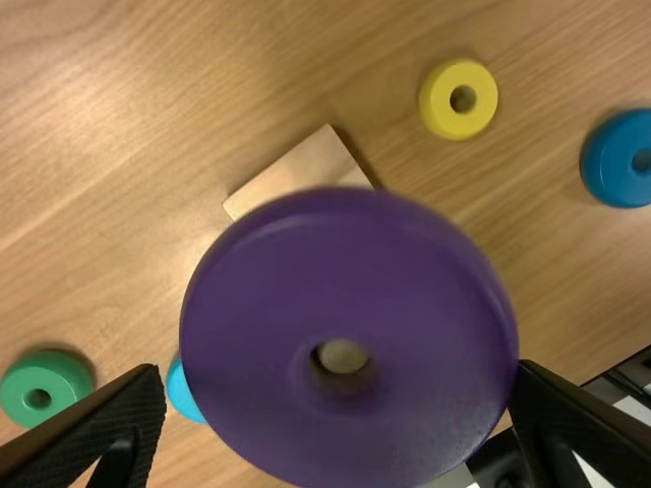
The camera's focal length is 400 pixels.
Prompt: So how far away from us is pixel x=140, y=471 in this picture, in centimetres? A rough figure will do. Number only.
Response: 7

Prompt: How far away from the viewer does pixel x=612, y=221 sit, in centimetres? A rough figure will do. Number only.
Response: 29

Prompt: Estimate the camera's range to pixel x=386, y=132. In centimetres, please. A rough figure will do. Number only.
Response: 26

Prompt: What's farther from the viewpoint: pixel x=270, y=252 or pixel x=67, y=80?
Response: pixel x=67, y=80

Prompt: closest to cam between pixel x=383, y=332 and pixel x=296, y=146?
Response: pixel x=383, y=332

Prompt: what is distance between pixel x=270, y=252 and pixel x=386, y=132
In centimetres, please. A rough figure will do. Number only.
Response: 20

